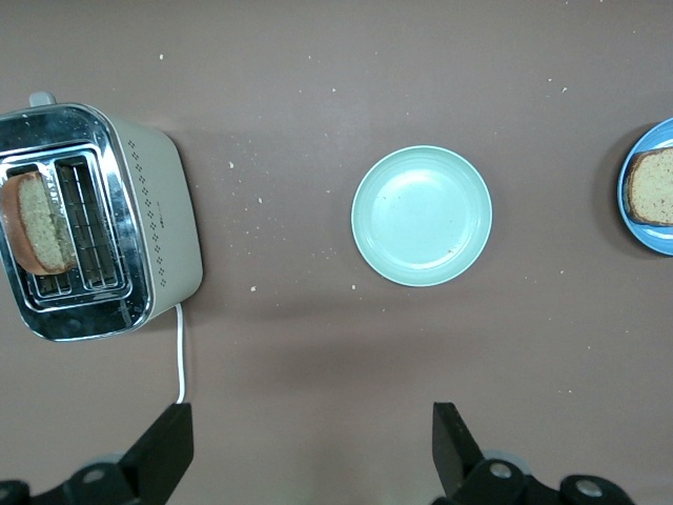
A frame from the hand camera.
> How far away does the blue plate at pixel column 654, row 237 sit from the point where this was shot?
The blue plate at pixel column 654, row 237 has a depth from the camera of 58.6 centimeters.
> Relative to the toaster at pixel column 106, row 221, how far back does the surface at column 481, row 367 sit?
From the viewpoint, the surface at column 481, row 367 is farther than the toaster at pixel column 106, row 221 by approximately 21.1 centimeters.
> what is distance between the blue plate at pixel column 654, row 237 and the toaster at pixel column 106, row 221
Measured in 3D, the distance from the blue plate at pixel column 654, row 237 to the toaster at pixel column 106, row 221 is 71.8 centimeters.
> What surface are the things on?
They are on a plain grayish-brown surface scattered with crumbs.
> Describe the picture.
A white and chrome toaster holding a slice of bread sits on the left, with an empty turquoise plate in the middle and a blue plate with bread at the right edge, while two black gripper parts show at the bottom.
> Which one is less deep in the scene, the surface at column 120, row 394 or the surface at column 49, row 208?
In the depth comparison of the surface at column 120, row 394 and the surface at column 49, row 208, the closer one is the surface at column 49, row 208.
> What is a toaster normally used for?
Browning slices of bread
